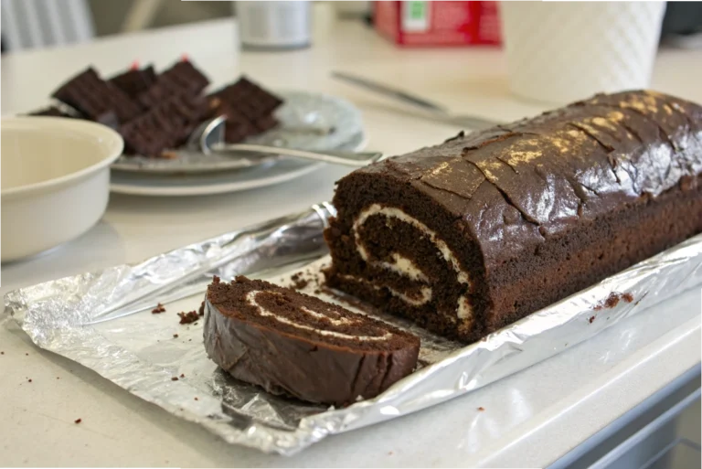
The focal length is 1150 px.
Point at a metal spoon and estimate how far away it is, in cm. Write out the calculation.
Location: (266, 153)
Edges: (189, 138), (377, 160)
Size in pixels = sqrt((377 - 189)^2 + (160 - 138)^2) = 189 px
Actual size ≈ 14.0 cm
Distance from the camera = focal length * actual size / size in pixels = 1150 * 14.0 / 189 = 85.2 cm
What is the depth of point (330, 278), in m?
0.720
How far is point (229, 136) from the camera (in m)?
0.874
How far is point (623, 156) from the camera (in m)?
0.699
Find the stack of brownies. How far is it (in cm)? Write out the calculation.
Location: (164, 106)
Edges: (32, 113), (273, 110)
Size in pixels = sqrt((273 - 32)^2 + (113 - 110)^2) = 241 px
Actual size ≈ 18.6 cm
Distance from the camera = focal length * actual size / size in pixels = 1150 * 18.6 / 241 = 88.8 cm
